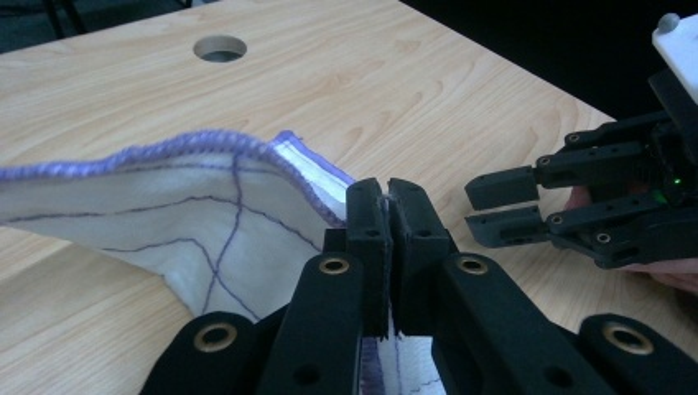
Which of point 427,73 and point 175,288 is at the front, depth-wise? Point 175,288, I think.
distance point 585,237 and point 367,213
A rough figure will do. Best guess: 14 cm.
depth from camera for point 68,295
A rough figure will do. The camera is 19 cm from point 68,295.
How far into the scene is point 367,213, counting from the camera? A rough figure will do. The camera is 9 cm from point 367,213.
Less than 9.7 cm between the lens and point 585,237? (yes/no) no
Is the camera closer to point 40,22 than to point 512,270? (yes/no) no
